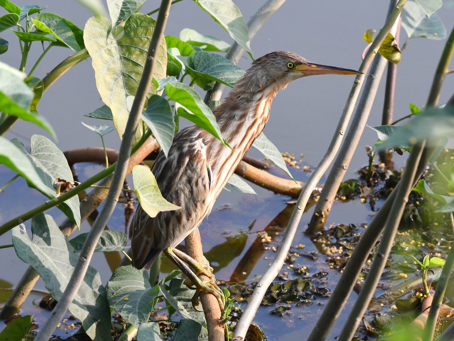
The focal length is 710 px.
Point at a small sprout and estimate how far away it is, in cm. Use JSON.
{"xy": [426, 267], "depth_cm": 70.2}
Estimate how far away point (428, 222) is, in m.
0.903
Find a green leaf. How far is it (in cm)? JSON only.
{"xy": [122, 62], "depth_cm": 54.0}
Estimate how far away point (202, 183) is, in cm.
69.9
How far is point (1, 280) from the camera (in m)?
0.844
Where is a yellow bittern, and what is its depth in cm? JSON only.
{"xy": [213, 162], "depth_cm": 70.0}
